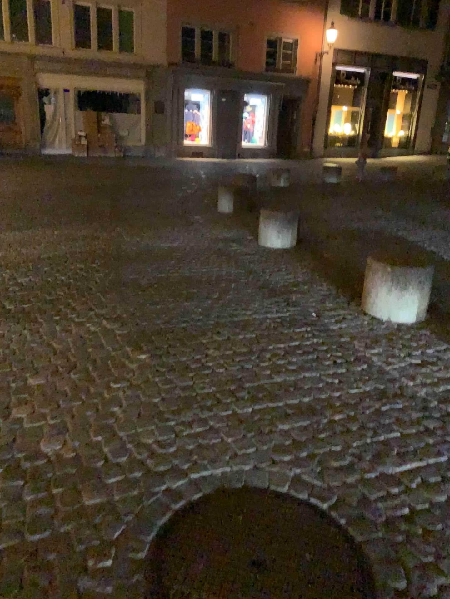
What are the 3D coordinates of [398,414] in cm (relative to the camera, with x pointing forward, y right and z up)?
(255, 90, -63)

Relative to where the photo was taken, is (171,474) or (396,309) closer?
(171,474)

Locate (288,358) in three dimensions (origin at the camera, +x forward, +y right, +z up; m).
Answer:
(3.09, 0.40, -0.41)

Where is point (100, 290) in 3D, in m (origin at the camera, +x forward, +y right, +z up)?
(4.03, -1.00, 0.02)

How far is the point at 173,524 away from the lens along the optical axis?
177cm

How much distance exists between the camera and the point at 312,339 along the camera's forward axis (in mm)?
3377

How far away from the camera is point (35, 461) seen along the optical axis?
81.0 inches

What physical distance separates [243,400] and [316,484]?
670 millimetres

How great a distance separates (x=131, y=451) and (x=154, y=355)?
2.99ft

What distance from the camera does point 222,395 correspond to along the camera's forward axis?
8.57 feet

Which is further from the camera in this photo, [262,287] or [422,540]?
[262,287]

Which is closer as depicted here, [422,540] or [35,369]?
[422,540]

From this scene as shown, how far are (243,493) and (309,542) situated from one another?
12.5 inches

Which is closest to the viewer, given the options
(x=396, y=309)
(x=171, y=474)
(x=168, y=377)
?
(x=171, y=474)

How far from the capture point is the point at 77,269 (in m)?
4.52

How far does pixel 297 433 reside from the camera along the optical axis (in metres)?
2.34

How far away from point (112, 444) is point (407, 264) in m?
2.70

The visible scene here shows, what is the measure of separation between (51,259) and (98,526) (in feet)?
11.3

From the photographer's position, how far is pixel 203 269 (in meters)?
4.75

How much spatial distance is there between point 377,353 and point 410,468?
3.84ft

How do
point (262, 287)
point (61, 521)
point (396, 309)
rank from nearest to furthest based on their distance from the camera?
point (61, 521), point (396, 309), point (262, 287)

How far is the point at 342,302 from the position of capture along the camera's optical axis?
13.5ft

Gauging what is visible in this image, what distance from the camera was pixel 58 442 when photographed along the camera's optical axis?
7.13 ft
